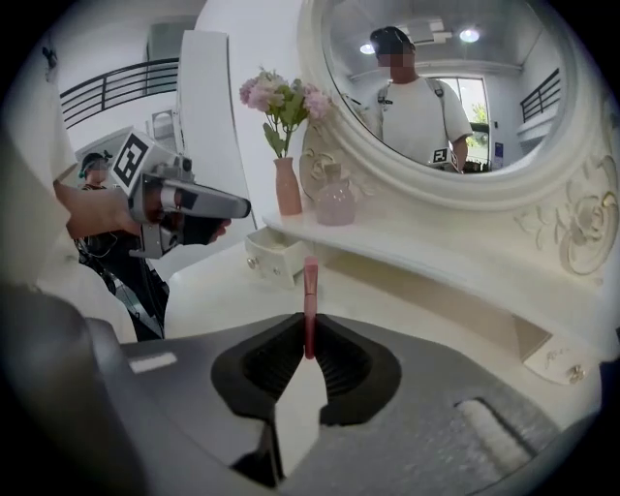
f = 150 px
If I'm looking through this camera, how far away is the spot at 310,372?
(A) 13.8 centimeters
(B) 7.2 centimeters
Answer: (A) 13.8 centimeters
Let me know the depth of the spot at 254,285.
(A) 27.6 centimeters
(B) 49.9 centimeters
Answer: (A) 27.6 centimeters
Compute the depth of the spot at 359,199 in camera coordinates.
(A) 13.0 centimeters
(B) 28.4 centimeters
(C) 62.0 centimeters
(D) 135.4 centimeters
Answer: (B) 28.4 centimeters
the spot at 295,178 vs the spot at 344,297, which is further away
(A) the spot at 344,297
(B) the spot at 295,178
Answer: (B) the spot at 295,178
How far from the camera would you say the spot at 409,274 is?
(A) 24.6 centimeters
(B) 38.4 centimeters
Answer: (A) 24.6 centimeters
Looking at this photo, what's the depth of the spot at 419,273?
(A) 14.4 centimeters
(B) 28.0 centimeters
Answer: (A) 14.4 centimeters
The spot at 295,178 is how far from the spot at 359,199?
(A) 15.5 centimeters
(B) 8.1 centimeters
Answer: (A) 15.5 centimeters
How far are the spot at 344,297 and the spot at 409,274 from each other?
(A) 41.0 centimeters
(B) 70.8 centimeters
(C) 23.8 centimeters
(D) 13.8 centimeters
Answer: (D) 13.8 centimeters
